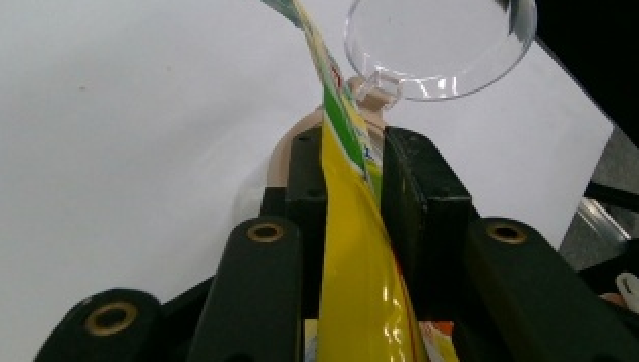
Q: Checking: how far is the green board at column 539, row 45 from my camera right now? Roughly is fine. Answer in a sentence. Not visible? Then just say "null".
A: null
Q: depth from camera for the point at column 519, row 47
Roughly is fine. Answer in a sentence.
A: The camera is separated from the point at column 519, row 47 by 19 centimetres.
